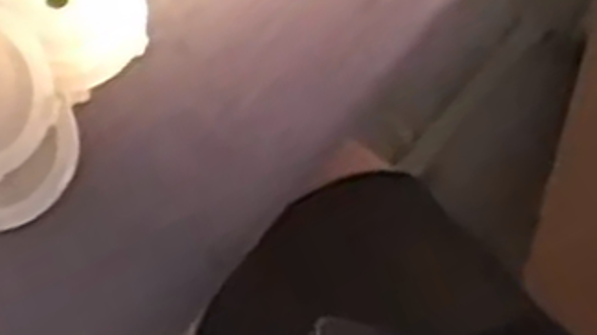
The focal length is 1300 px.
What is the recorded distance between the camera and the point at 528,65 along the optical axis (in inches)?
44.31

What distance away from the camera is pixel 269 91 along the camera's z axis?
1.378 feet

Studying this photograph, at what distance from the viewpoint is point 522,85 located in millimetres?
1132

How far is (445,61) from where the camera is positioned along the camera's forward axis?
1.165 metres

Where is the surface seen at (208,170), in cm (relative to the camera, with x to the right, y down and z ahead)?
(-2.8, 0.1, 41.1)

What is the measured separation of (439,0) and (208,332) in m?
0.257

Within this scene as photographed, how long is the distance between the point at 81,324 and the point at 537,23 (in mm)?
823

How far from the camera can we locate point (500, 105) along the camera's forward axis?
1.148m

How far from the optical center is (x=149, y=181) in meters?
0.405

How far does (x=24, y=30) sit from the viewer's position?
1.253ft

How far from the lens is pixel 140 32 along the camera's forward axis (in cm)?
41.6

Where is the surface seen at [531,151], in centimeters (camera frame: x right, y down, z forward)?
(19.9, -1.4, 114.4)

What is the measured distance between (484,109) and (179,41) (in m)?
0.764

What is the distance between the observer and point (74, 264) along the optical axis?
1.297 feet

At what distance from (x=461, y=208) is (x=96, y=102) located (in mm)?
806

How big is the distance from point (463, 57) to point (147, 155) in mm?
783

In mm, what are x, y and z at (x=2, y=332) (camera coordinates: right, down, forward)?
(-89, 50, 389)

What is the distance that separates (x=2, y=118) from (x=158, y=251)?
0.063m
